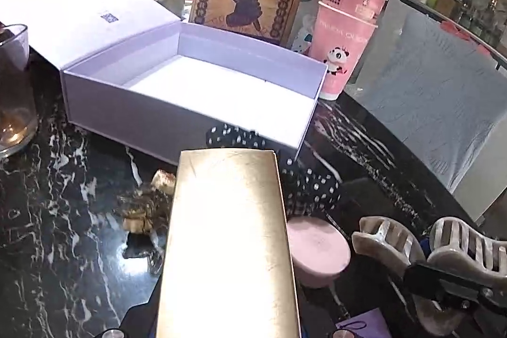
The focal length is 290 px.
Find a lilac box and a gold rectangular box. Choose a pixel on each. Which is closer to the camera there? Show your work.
Lilac box: at (146, 79), depth ≈ 32.9 cm
Gold rectangular box: at (227, 310), depth ≈ 8.4 cm
Comparison: 8.4 < 32.9
Closer to the camera: gold rectangular box
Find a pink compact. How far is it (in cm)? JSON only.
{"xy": [319, 250], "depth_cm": 18.2}
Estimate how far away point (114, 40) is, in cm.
26.7
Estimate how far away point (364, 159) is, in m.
0.301
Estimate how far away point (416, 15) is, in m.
0.625
